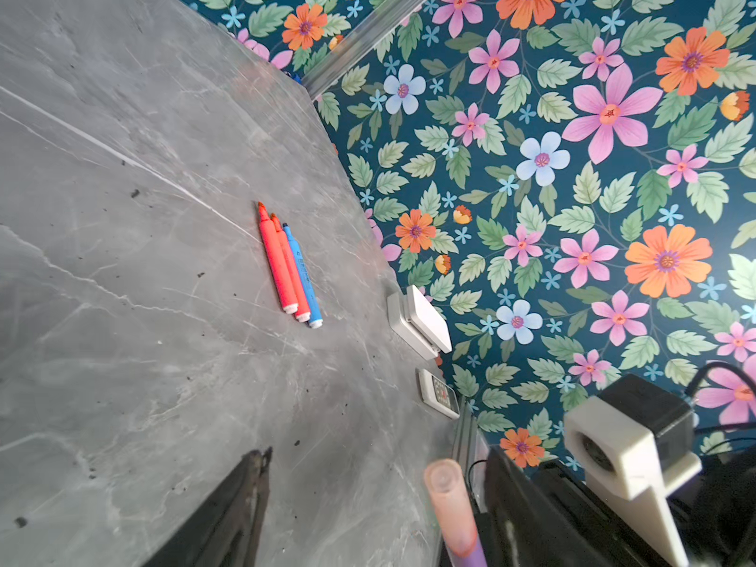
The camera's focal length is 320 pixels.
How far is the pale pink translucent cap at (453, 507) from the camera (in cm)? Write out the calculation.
Physical span ≈ 1.5 cm
Endpoints: (434, 512), (469, 504)
Span in the image = √((469 − 434)² + (512 − 504)²) = 36 px
Distance = focal length × physical span / span in the image = 320 × 1.5 / 36 = 13.3 cm
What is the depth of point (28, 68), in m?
0.21
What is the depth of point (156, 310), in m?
0.22
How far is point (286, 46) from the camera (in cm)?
57.7
